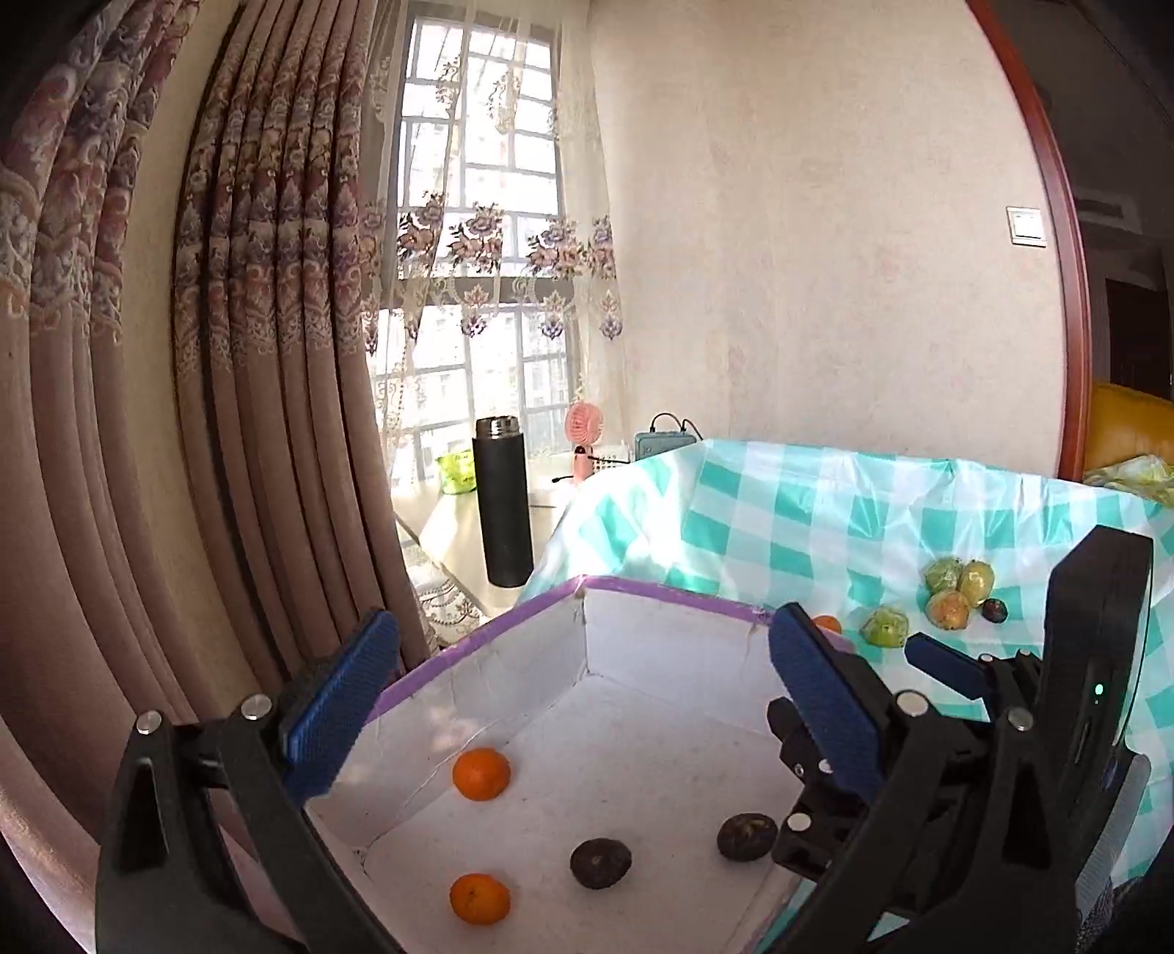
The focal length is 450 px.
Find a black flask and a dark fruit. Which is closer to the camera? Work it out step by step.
Black flask: pixel (499, 445), depth ≈ 53.0 cm
Dark fruit: pixel (601, 862), depth ≈ 20.7 cm
Compare the depths: 20.7 < 53.0
Answer: dark fruit
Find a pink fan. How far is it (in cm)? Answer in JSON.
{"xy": [585, 419], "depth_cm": 92.3}
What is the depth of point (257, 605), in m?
0.63
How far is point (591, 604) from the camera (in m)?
0.39
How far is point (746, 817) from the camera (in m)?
0.22
